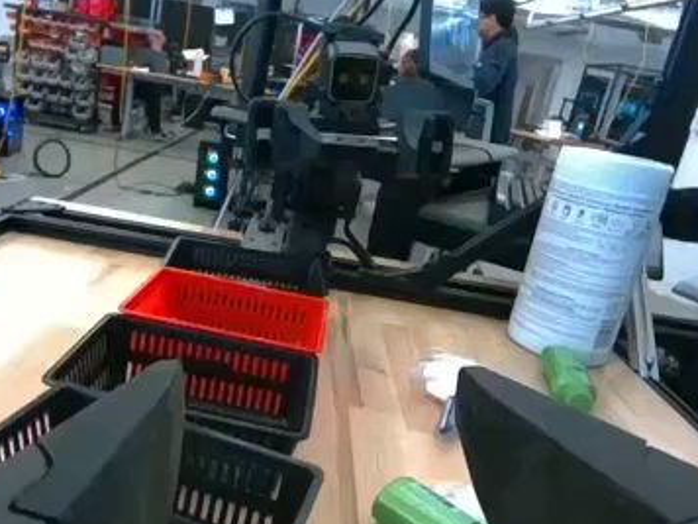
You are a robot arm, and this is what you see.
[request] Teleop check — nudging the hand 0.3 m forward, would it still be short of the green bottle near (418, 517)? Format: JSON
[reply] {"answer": false}
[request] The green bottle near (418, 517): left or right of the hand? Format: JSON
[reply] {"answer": "right"}
